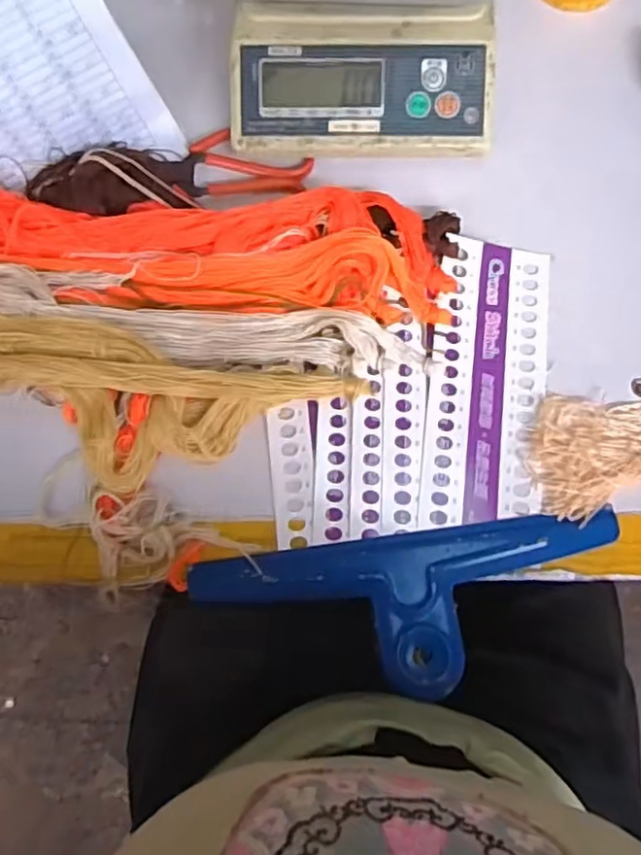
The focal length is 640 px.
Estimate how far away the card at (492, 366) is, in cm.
47.3
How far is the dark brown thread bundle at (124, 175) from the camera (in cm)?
49.5
